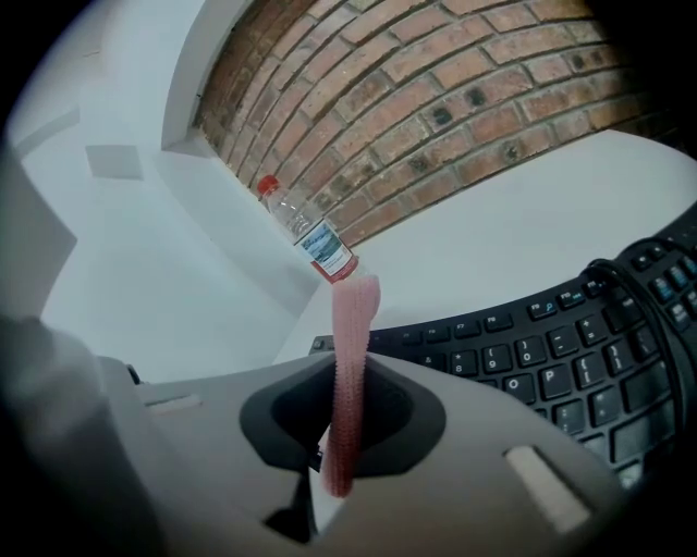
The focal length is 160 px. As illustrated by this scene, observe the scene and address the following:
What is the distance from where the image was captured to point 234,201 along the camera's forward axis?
423 mm

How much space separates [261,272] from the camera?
1.457ft

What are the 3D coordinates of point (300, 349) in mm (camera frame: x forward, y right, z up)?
(261, -87, -133)

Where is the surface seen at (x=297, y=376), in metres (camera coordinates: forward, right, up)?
(0.064, -0.024, -0.047)

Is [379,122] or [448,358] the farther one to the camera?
[379,122]

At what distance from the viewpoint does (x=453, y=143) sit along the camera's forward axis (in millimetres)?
227

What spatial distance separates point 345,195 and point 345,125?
157mm

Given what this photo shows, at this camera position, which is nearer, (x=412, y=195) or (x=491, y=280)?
(x=491, y=280)

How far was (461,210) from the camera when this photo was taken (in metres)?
0.237

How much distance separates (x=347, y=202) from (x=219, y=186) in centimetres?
41.3

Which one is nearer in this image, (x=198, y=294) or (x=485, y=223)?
(x=485, y=223)

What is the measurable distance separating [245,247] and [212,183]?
24.1 cm

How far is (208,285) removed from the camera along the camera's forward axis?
1.133ft

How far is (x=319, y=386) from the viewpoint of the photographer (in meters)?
0.072

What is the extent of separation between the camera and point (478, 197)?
22.5cm

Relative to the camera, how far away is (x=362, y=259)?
36.8cm

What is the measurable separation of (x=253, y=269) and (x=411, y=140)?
49.7 centimetres
